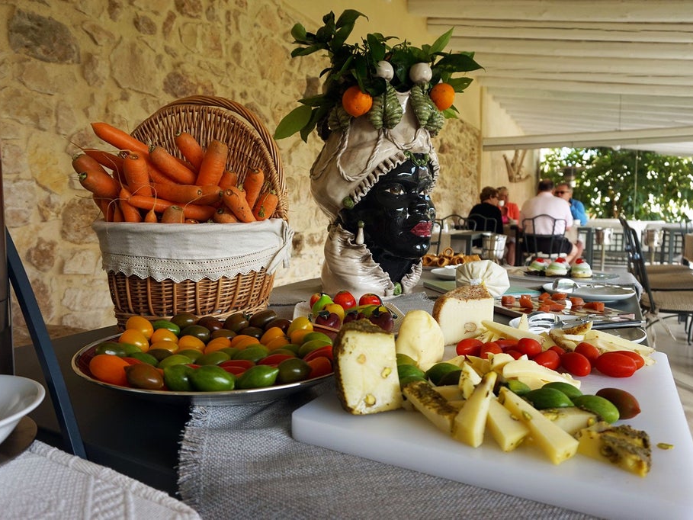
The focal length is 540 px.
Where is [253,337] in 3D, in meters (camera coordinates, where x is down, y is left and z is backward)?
(0.12, 0.14, -0.82)

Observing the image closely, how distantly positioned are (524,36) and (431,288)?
5.72m

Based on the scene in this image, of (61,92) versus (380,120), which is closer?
(380,120)

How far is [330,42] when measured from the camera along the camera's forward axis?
1.39 meters

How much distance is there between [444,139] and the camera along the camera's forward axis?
305 inches

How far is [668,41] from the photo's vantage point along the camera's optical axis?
6.14 m

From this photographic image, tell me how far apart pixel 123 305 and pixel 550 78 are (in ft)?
27.8

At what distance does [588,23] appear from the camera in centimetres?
597

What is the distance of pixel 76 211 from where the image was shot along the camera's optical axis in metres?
2.45

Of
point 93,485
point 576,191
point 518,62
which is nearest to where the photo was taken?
point 93,485

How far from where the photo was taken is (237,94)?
352 cm

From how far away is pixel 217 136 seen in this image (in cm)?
134

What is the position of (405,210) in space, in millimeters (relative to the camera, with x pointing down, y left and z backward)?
(-126, -150, -1399)

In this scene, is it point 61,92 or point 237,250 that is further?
point 61,92

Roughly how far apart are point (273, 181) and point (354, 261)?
0.32 meters

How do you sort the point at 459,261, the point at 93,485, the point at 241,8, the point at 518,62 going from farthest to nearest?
the point at 518,62 → the point at 241,8 → the point at 459,261 → the point at 93,485

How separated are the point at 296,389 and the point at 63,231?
218 centimetres

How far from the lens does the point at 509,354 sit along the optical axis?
2.39ft

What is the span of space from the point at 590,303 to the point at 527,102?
36.7 feet

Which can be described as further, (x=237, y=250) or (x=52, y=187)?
(x=52, y=187)

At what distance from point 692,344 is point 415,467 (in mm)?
4793

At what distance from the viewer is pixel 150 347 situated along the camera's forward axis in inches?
31.0

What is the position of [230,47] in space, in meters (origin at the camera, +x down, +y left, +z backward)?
(-1.35, 0.74, -3.43)
